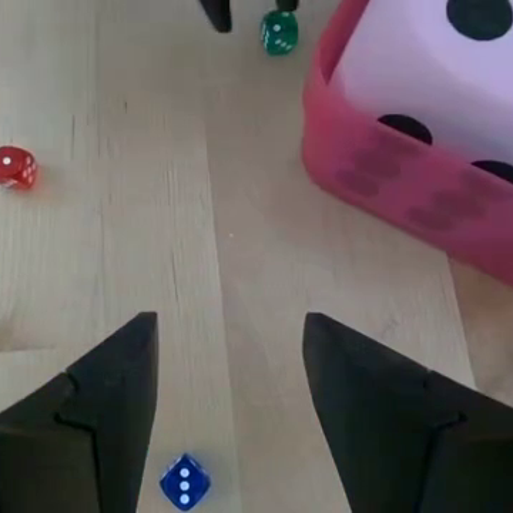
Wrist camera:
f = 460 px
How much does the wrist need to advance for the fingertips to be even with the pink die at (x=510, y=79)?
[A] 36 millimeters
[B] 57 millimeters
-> A
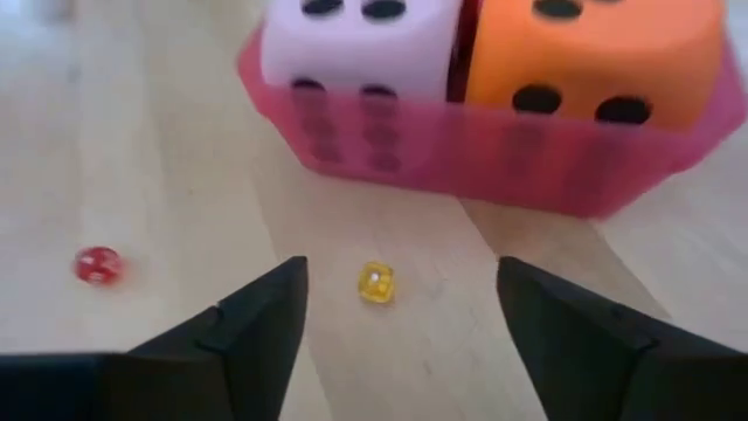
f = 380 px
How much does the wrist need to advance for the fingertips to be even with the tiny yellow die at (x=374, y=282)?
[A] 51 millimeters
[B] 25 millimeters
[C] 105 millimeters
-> A
